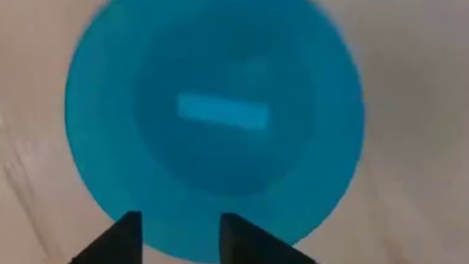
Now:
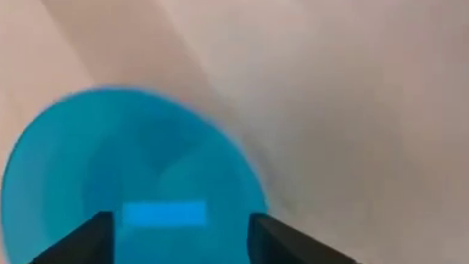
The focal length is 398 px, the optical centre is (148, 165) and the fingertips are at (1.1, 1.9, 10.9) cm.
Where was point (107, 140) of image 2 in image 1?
[191, 18]
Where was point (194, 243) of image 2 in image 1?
[244, 147]
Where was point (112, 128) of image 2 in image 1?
[200, 6]
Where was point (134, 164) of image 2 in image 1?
[213, 50]
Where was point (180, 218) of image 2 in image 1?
[238, 119]
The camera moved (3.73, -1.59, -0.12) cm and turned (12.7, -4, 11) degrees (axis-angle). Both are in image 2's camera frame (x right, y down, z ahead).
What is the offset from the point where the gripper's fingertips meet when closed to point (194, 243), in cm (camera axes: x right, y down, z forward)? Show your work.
In image 1: (244, 147)
Lens distortion: small
Without the rotation = (244, 147) rotated by (-12.7, 4, -11) degrees = (278, 215)
Shift in x = 278 - 194 = 84 px
Pixels from centre = 278 - 148 = 130 px
Depth = (focal length * move right - pixels from centre * move ahead) / shift = (398 * 3.73 - 130 * (-0.12)) / 84 = (1484.54 - (-15.6)) / 84 = 1500.14 / 84 = 17.9 cm
Right of the camera = (x - centre x) * depth / focal length = (194 - 148) * 17.9 / 398 = 2.1 cm
Down from the camera = (y - centre y) * depth / focal length = (243 - 165) * 17.9 / 398 = 3.5 cm
Offset = (right, down, depth) - fingertips = (2.1, 3.5, 17.9) - (1.1, 1.9, 10.9) = (1.0, 1.6, 7.0) cm
Between the fingers? no
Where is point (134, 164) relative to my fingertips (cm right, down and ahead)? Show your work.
In image 1: (213, 50)
Lens distortion: small
Without the rotation = (213, 50) rotated by (-12.7, 4, -11) degrees = (224, 128)
Shift in x = 224 - 134 = 90 px
Pixels from centre = 224 - 148 = 76 px
Depth = (focal length * move right - pixels from centre * move ahead) / shift = (398 * 3.73 - 76 * (-0.12)) / 90 = (1484.54 - (-9.12)) / 90 = 1493.66 / 90 = 16.6 cm
Right of the camera = (x - centre x) * depth / focal length = (134 - 148) * 16.6 / 398 = -0.6 cm
Down from the camera = (y - centre y) * depth / focal length = (164 - 165) * 16.6 / 398 = 0.0 cm
Offset = (right, down, depth) - fingertips = (-0.6, 0.0, 16.6) - (1.1, 1.9, 10.9) = (-1.7, -1.9, 5.7) cm
Between the fingers? no
